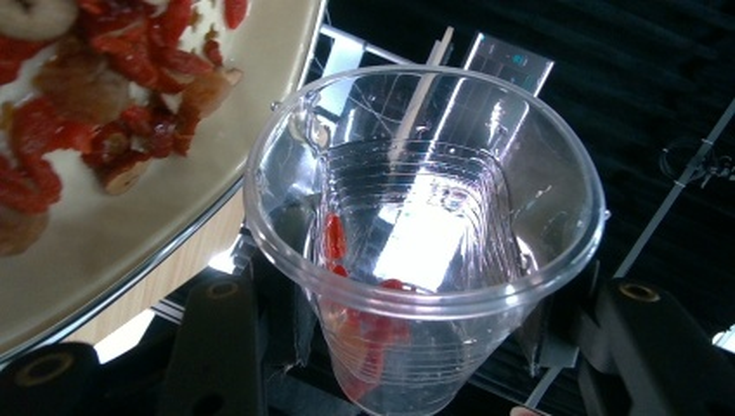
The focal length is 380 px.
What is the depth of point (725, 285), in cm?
236.6
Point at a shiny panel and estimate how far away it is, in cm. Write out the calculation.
Location: (512, 61)
Edge pixels: (471, 49), (545, 79)
Span in pixels = sqrt((545 - 471)**2 + (79 - 49)**2) = 80 px
Real span ~ 36.1 cm
Depth = focal length * real span / span in pixels = 380 * 36.1 / 80 = 171.5 cm
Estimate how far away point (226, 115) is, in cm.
13.3
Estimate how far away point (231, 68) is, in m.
0.131
